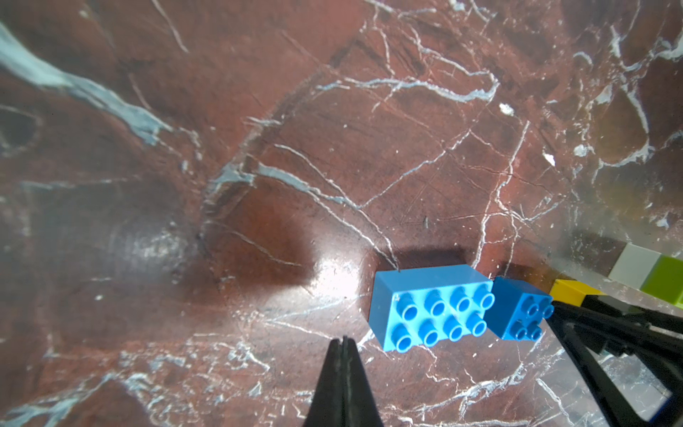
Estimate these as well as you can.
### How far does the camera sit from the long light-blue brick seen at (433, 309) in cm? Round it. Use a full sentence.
Relative to the camera, the long light-blue brick seen at (433, 309) sits at a depth of 11 cm.

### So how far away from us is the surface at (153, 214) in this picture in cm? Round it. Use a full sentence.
The surface at (153, 214) is at a depth of 9 cm.

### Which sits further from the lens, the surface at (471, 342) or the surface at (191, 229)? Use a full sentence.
Between the surface at (471, 342) and the surface at (191, 229), the one that lies farther from the camera is the surface at (471, 342).

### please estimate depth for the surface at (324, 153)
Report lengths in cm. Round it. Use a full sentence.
Relative to the camera, the surface at (324, 153) sits at a depth of 10 cm.

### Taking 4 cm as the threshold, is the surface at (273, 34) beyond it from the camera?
Yes

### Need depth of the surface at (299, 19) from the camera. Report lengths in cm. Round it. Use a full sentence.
The distance between the lens and the surface at (299, 19) is 9 cm.

